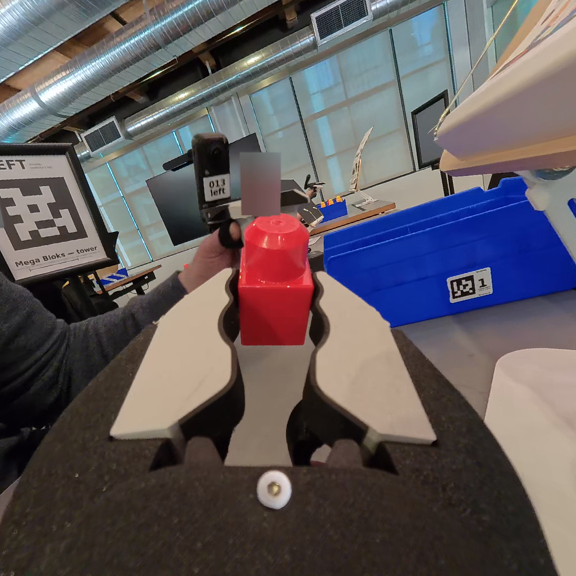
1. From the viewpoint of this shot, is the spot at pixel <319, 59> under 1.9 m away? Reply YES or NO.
NO
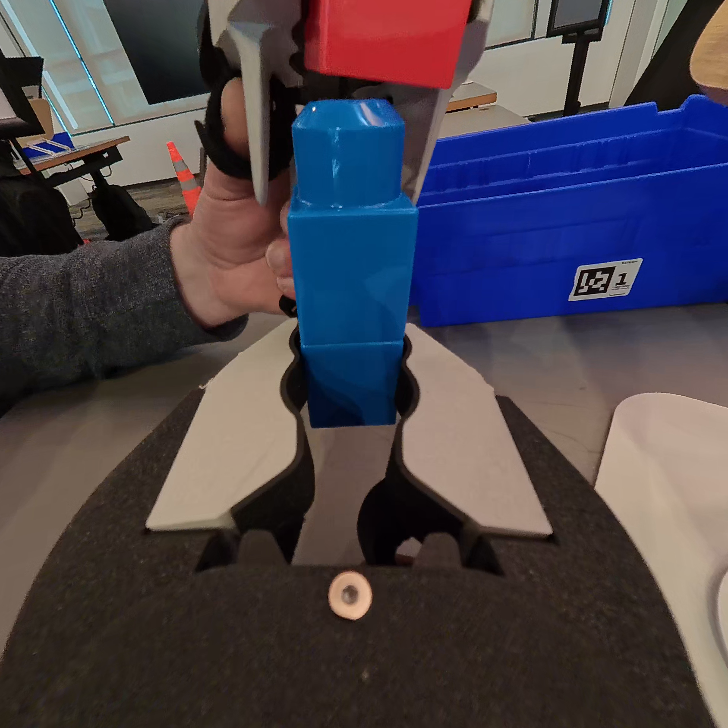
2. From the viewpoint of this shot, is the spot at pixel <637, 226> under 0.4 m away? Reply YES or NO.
YES
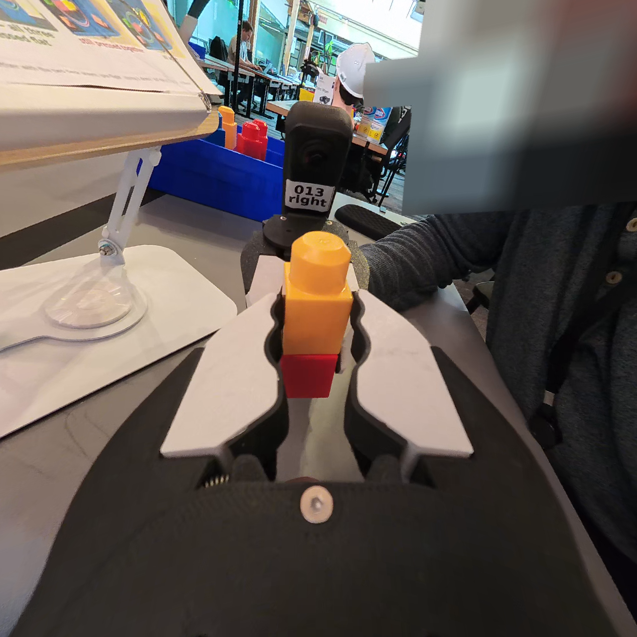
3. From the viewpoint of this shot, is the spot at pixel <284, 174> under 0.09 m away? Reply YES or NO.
NO
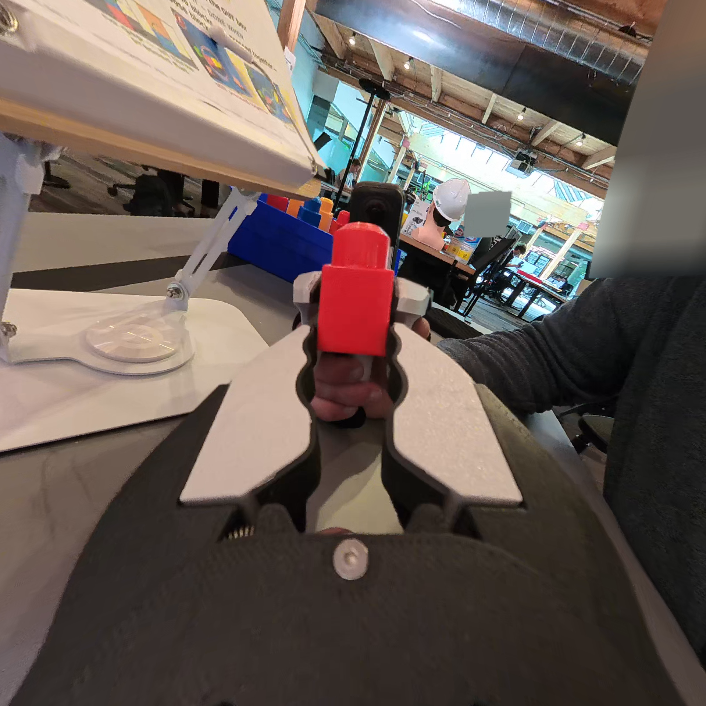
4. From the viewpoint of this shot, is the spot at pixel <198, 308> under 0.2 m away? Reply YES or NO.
NO
